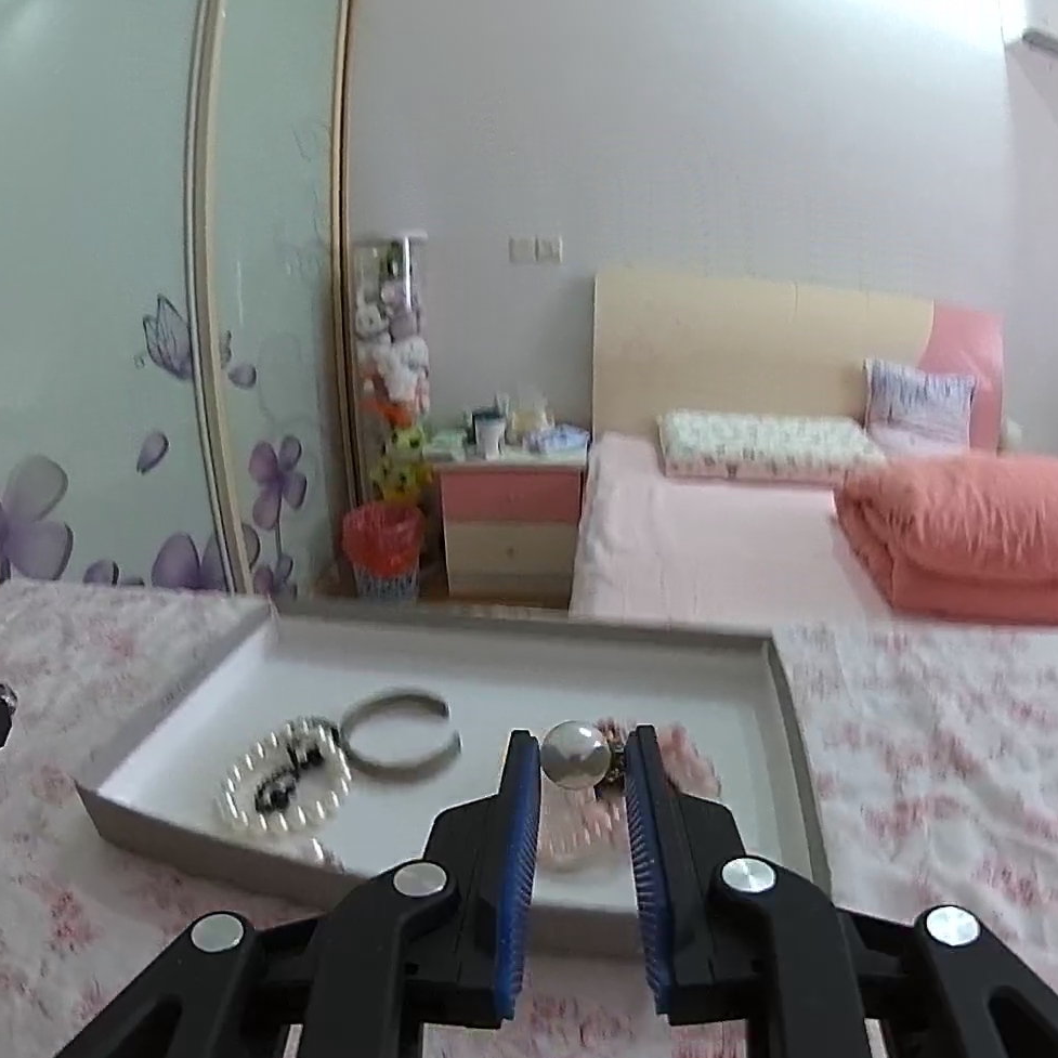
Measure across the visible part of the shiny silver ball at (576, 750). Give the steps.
Actual size ≈ 1.3 cm
Endpoints: (576, 721), (576, 788)
Size in pixels = 788 - 721 = 67 px
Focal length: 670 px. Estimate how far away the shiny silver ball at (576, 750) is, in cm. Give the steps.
Depth = focal length * actual size / size in pixels = 670 * 1.3 / 67 = 13.0 cm
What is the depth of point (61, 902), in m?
0.205
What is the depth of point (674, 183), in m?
1.933
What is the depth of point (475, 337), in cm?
218.2
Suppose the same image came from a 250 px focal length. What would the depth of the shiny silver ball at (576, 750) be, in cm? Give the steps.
Depth = focal length * actual size / size in pixels = 250 * 1.3 / 67 = 4.9 cm
